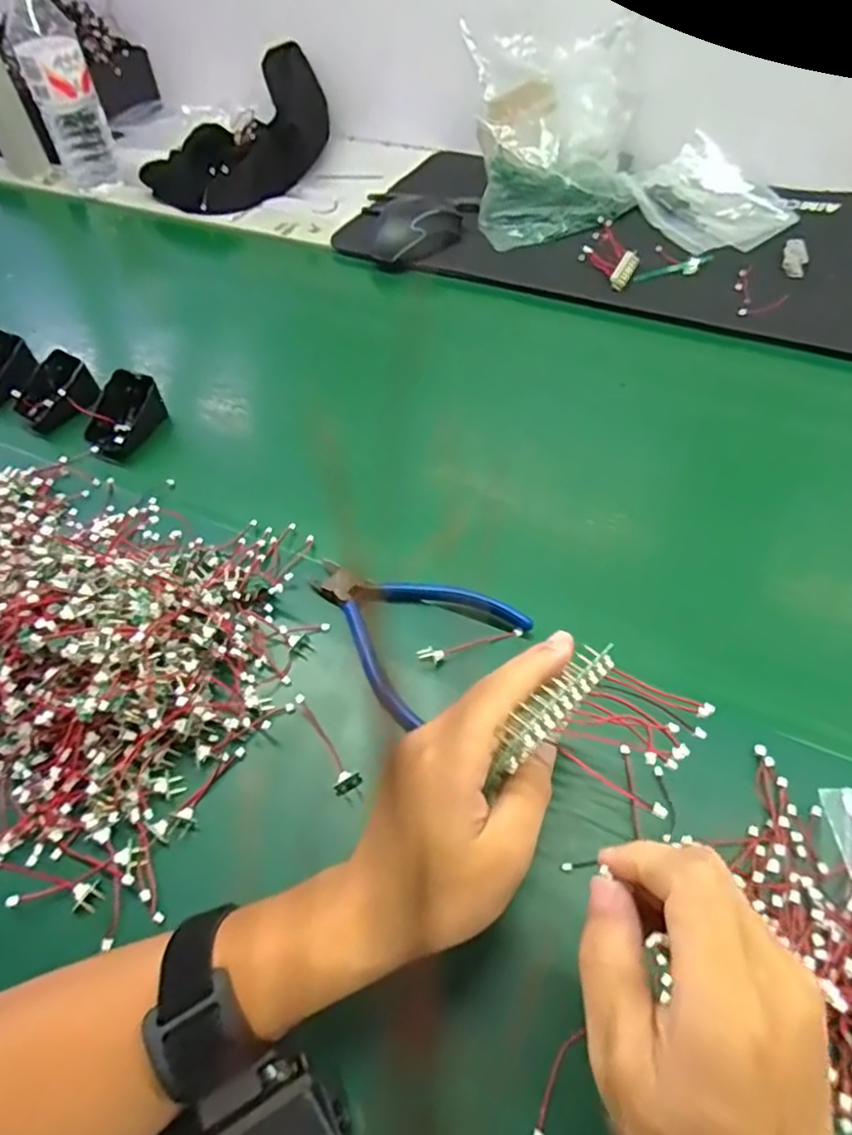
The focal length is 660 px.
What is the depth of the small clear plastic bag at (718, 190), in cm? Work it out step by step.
Edge pixels: (628, 178), (798, 220)
Real size ≈ 19.3 cm
Size in the image = √((798 - 628)² + (220 - 178)²) = 175 px
Distance = focal length · real size / size in the image = 660 · 19.3 / 175 = 72.8 cm
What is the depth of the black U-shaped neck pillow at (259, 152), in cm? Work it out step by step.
Edge pixels: (158, 201), (308, 62)
Real size ≈ 26.6 cm
Size in the image = √((308 - 158)² + (201 - 62)²) = 205 px
Distance = focal length · real size / size in the image = 660 · 26.6 / 205 = 85.6 cm
